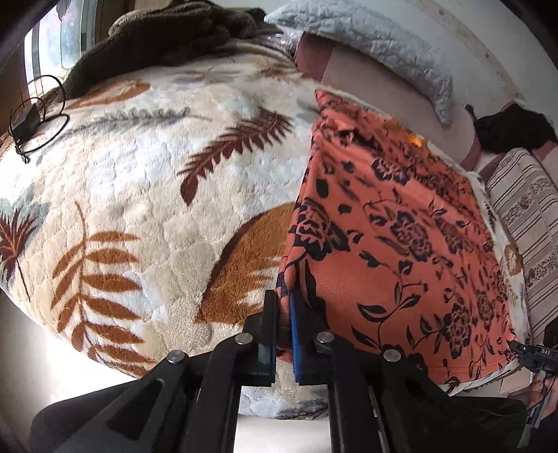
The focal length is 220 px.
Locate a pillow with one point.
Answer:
[373,41]

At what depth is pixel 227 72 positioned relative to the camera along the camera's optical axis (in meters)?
0.351

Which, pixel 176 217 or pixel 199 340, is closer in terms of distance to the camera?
pixel 199 340

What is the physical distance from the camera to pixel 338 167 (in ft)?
0.832

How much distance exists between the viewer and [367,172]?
0.270m

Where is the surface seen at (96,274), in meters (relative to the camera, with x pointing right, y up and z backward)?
(-0.131, -0.032, -0.113)

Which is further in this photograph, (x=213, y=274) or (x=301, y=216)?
(x=301, y=216)

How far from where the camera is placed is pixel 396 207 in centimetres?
24.8

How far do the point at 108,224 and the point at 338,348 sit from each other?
6.82 inches

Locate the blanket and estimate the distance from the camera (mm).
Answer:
[145,193], 155 mm

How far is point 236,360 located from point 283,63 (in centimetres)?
65.3

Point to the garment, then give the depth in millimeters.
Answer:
(398, 251), 203 millimeters

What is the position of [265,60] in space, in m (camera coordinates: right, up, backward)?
(-0.034, 0.434, -0.445)

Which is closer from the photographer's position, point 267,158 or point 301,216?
point 301,216

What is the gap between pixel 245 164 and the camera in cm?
20.6

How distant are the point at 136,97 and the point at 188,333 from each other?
1.094 feet

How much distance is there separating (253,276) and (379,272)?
11.0 cm

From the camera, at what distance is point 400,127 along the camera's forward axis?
435mm

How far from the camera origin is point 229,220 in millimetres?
166

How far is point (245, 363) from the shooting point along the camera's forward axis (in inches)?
2.55
